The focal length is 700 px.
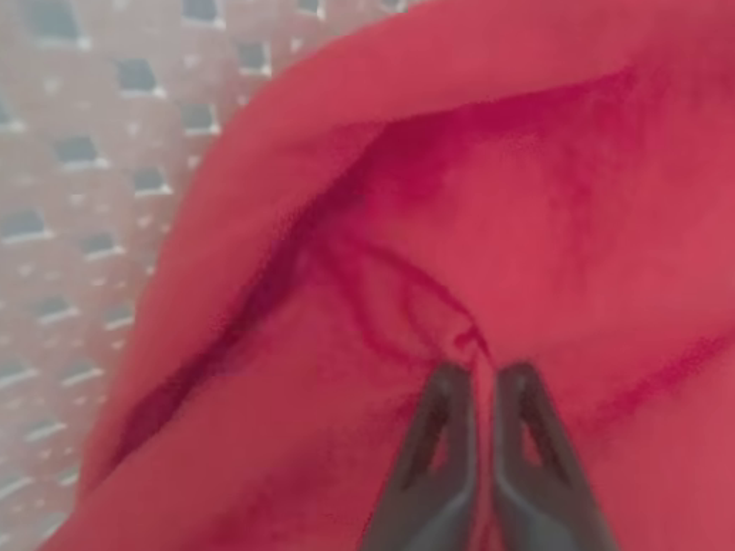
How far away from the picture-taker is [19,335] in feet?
0.499

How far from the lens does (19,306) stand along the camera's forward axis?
0.483 ft

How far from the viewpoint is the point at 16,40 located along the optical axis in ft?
0.356

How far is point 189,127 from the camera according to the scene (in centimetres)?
15.1

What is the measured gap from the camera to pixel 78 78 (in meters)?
0.121

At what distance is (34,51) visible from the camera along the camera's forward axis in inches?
4.41

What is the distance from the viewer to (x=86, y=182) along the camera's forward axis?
14.0 centimetres

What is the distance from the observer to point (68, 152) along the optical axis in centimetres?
13.1

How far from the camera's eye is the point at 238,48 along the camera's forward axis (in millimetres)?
145
